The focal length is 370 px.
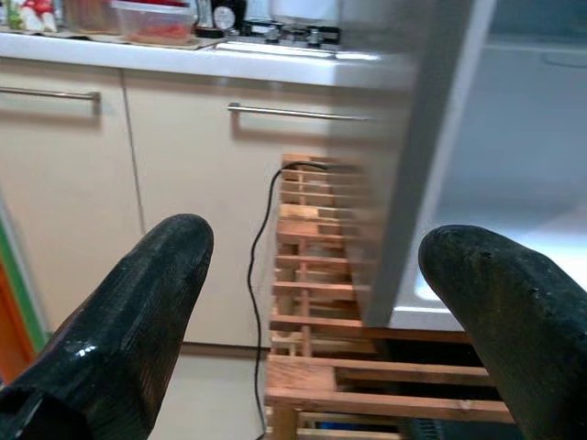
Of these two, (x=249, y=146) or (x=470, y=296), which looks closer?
(x=470, y=296)

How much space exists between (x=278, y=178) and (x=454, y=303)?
2.053ft

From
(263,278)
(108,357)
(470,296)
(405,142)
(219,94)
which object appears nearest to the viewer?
(108,357)

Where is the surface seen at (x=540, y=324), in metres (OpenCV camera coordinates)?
(0.043, 0.019, 0.064)

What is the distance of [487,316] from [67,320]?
8.1 centimetres

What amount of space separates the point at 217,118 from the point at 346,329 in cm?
46.8

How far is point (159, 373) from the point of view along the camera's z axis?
0.228 feet

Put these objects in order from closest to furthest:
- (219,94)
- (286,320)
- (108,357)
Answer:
(108,357), (286,320), (219,94)

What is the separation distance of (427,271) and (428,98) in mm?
166

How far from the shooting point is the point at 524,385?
70 mm

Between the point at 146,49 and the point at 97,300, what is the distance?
0.66m

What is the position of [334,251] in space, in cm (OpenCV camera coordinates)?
(4.9, 4.4, 45.0)

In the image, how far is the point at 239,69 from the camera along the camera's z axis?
0.62 meters

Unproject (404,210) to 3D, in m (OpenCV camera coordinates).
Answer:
(0.081, -0.004, 0.270)

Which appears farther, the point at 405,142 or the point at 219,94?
the point at 219,94

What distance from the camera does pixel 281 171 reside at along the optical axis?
2.266ft

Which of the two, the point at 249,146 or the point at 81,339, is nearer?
the point at 81,339

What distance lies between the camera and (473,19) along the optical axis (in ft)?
0.68

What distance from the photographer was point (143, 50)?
0.61m

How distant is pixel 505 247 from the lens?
7.8cm

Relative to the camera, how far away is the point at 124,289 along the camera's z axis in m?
0.07

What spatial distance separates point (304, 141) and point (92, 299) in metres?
0.64

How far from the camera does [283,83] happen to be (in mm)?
633
